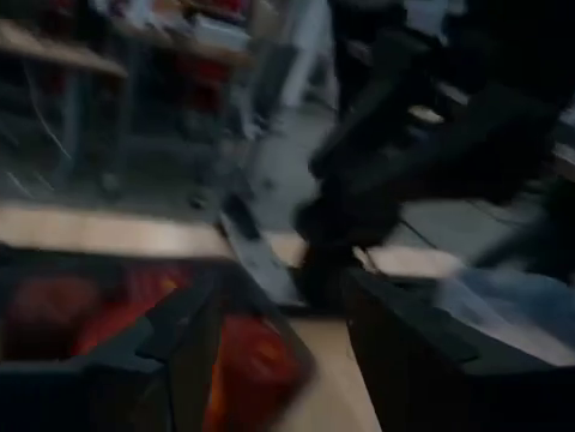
[INFO] farther item, the basket @ (47, 305) vs the spot at (563, 132): basket @ (47, 305)
[INFO] the spot at (12, 35) camera depth (centimeters): 184.9
[INFO] range offset the spot at (170, 144) behind the spot at (192, 199) (centimeters): 53.1
[INFO] Euclidean distance the basket @ (47, 305) to the spot at (170, 144) (centimeters): 265.7
